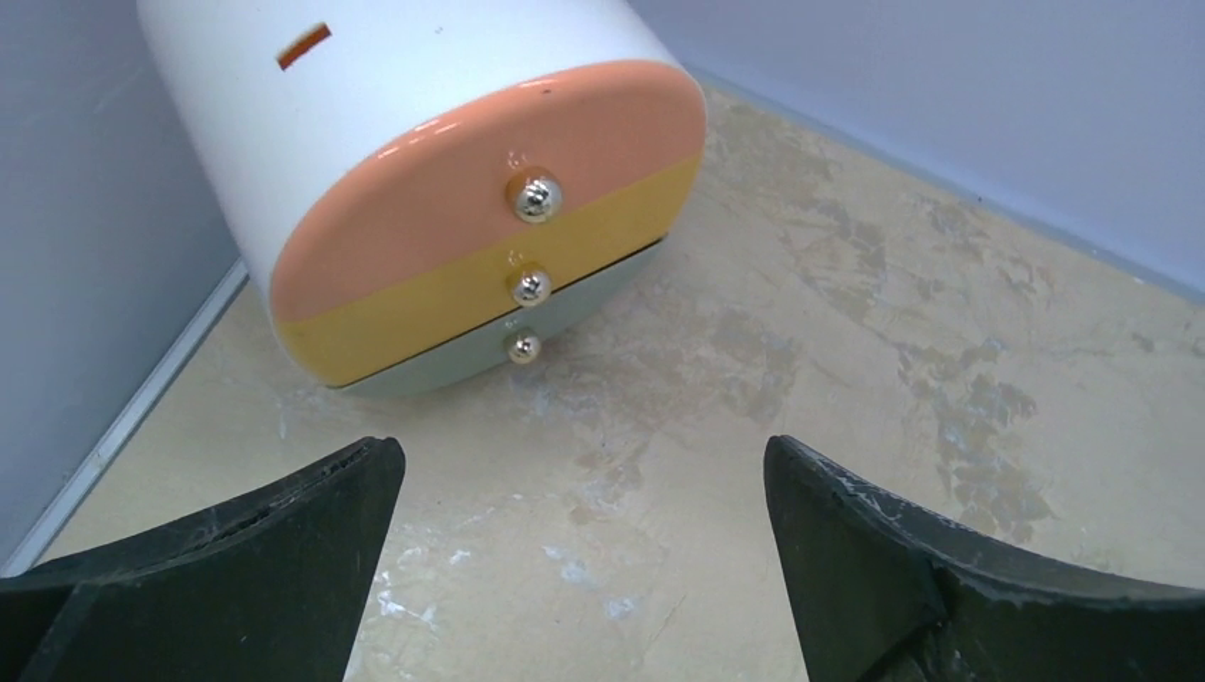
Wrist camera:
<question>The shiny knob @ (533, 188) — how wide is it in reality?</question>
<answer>0.8 in</answer>
